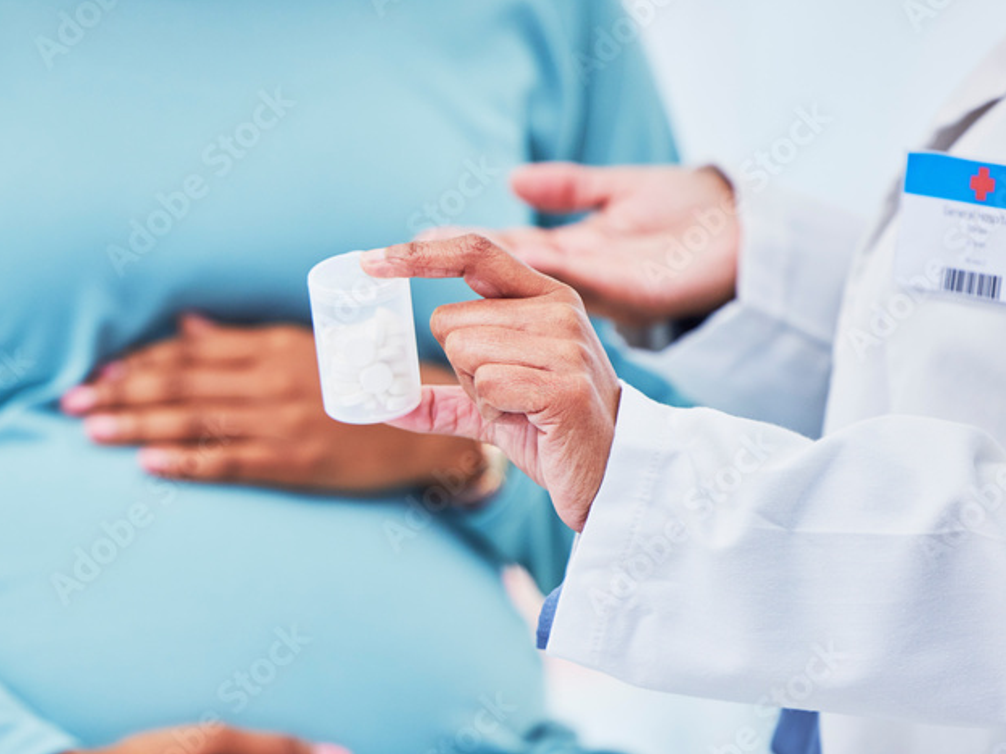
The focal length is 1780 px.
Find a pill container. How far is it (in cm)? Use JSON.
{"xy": [364, 343], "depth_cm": 83.7}
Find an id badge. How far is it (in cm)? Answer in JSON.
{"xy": [987, 231], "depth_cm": 83.1}
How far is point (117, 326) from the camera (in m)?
1.040
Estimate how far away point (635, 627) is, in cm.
77.0
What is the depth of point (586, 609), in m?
0.772
